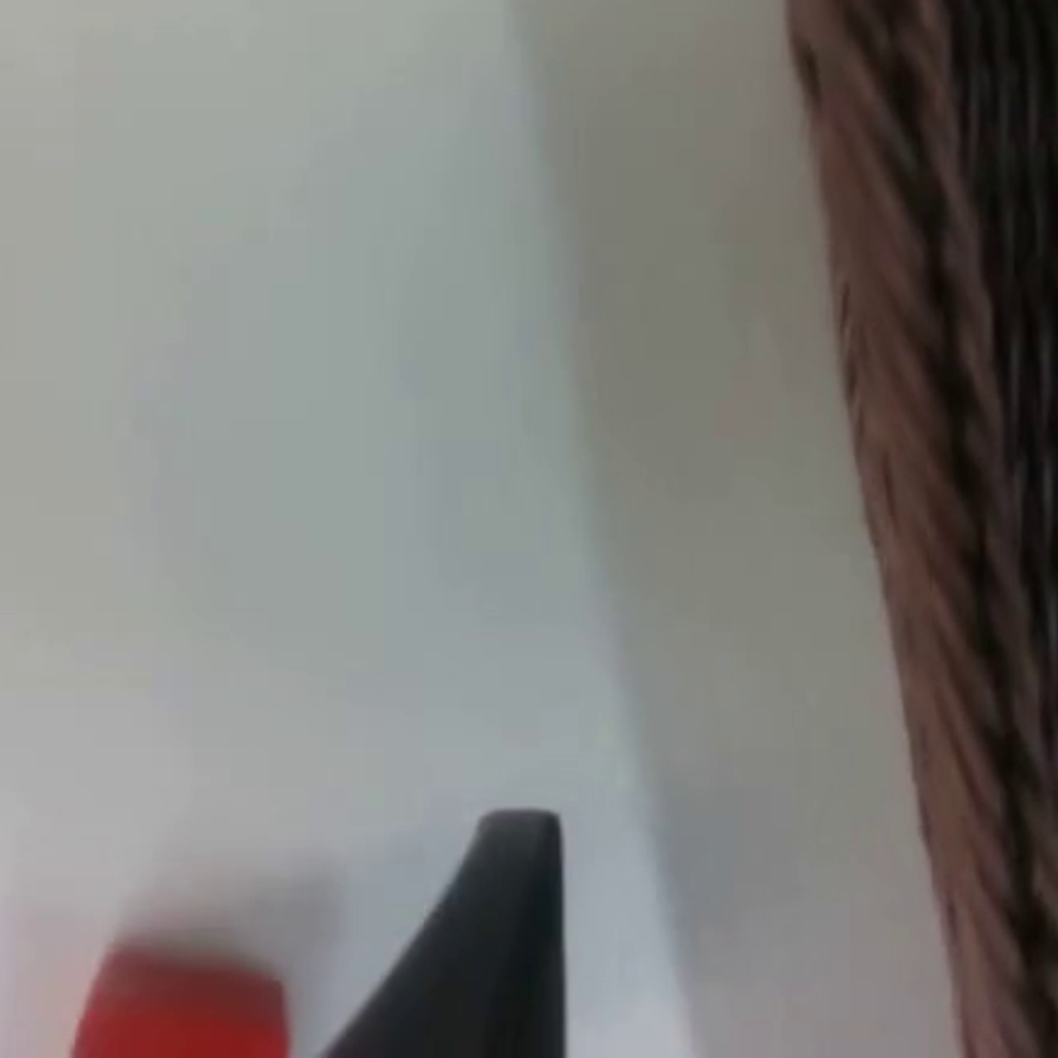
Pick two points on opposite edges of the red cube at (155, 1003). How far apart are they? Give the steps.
Real size ≈ 3.0 cm
Endpoints: (85, 1003), (284, 1003)
Size in pixels = 284 - 85 = 199 px
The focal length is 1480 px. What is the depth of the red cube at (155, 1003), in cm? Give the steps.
Distance = focal length · real size / size in pixels = 1480 · 3.0 / 199 = 22.3 cm
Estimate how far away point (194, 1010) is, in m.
0.216
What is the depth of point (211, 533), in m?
0.235
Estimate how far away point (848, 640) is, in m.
0.257
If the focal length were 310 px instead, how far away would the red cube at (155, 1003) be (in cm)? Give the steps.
Distance = focal length · real size / size in pixels = 310 · 3.0 / 199 = 4.7 cm
